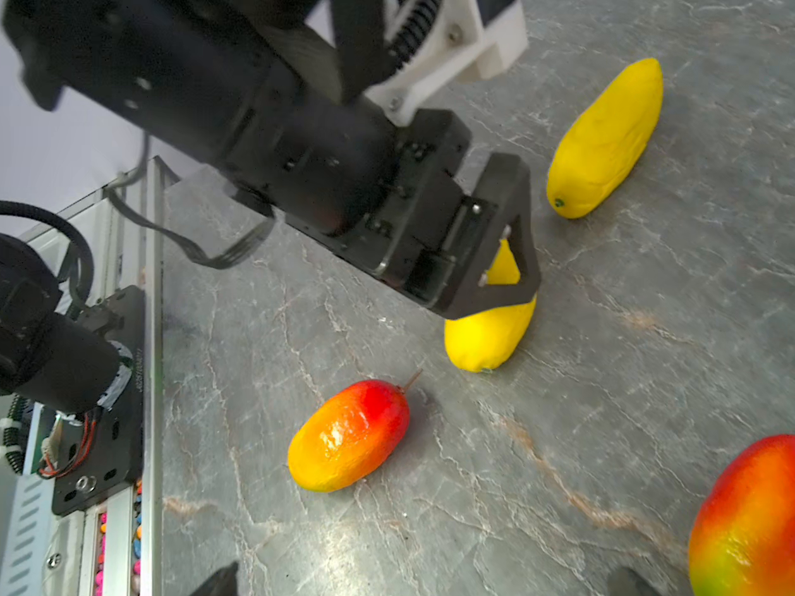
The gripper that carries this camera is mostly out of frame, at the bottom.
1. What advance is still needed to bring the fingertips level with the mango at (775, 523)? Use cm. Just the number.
5.4
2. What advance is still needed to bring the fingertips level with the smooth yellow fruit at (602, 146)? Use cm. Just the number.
24.5
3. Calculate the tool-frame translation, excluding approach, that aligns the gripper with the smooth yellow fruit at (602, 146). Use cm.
12.3 right; 7.3 up
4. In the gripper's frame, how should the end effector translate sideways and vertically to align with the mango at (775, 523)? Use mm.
137 right; 42 down
